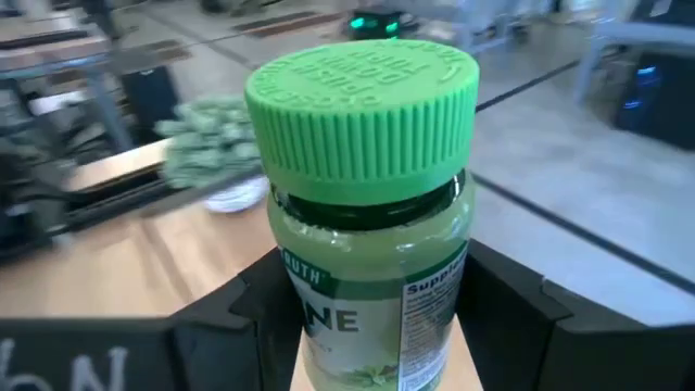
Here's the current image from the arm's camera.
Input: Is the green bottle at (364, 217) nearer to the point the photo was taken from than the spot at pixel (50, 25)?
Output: yep
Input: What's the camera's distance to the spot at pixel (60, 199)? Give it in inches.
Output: 18.4 in
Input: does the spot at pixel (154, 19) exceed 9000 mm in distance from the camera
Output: nope
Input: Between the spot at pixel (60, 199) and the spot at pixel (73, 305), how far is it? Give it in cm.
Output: 17.8 cm
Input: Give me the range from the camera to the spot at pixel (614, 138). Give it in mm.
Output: 2004 mm
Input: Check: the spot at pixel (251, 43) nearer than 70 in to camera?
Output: nope
